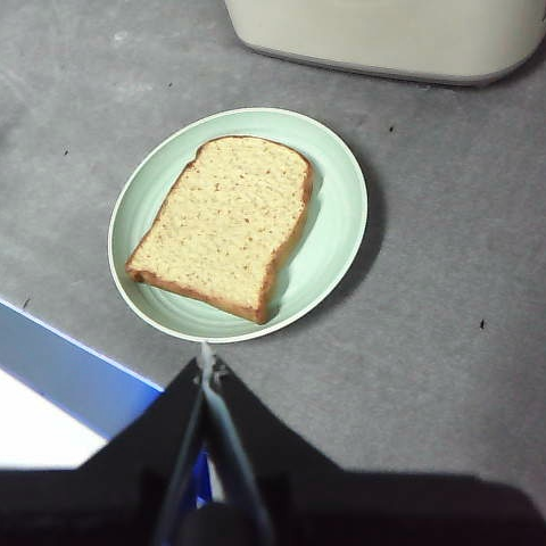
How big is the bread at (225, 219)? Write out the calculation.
True size ≈ 14.0 cm
Endpoints: (193, 299), (259, 137)
Size in the image = √((259 − 193)² + (299 − 137)²) = 175 px
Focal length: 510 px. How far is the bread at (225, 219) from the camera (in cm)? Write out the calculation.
Distance = focal length × true size ÷ size in the image = 510 × 14.0 ÷ 175 = 40.8 cm
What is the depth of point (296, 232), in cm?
36.8
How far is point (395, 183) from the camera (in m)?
0.374
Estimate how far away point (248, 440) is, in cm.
8.8
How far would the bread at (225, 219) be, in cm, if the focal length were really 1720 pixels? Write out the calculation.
Distance = focal length × true size ÷ size in the image = 1720 × 14.0 ÷ 175 = 137.6 cm
